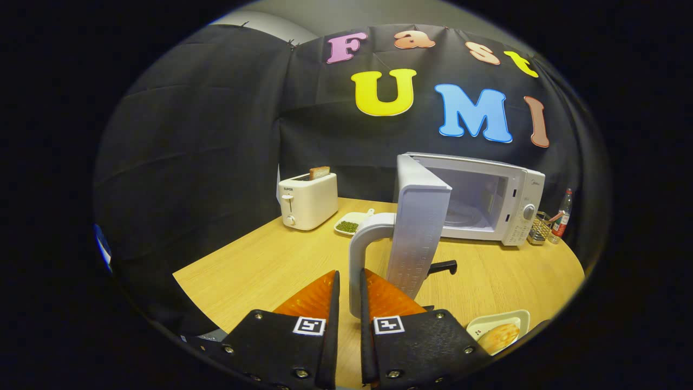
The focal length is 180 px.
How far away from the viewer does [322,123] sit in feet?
2.568

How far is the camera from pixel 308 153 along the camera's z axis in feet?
2.791

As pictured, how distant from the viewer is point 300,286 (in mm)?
297

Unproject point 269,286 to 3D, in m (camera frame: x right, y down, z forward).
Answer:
(-0.162, 0.192, 0.286)

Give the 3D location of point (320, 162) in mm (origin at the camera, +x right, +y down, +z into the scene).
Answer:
(-154, -227, 848)

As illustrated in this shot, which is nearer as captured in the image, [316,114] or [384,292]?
[384,292]

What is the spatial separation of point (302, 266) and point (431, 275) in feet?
0.905

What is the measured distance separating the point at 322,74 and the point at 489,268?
1.144 metres

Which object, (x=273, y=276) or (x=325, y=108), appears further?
(x=325, y=108)

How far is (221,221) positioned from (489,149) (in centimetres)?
121.7

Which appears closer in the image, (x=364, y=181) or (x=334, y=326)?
(x=334, y=326)

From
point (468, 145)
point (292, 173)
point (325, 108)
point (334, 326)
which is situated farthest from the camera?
point (292, 173)

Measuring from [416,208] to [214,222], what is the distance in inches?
31.99

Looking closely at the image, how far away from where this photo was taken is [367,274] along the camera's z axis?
5.07 inches

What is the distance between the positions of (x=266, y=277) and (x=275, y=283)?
30 mm

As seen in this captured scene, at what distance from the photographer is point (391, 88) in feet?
2.066

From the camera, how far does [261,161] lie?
2.589ft

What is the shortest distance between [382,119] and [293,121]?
0.465 meters

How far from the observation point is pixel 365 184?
809 mm

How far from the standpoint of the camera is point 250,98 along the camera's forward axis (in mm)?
606

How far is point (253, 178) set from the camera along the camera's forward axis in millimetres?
762

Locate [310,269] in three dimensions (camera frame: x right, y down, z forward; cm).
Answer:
(-8.9, 16.7, 35.2)

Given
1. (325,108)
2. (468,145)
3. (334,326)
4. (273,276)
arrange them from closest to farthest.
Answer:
(334,326)
(273,276)
(468,145)
(325,108)
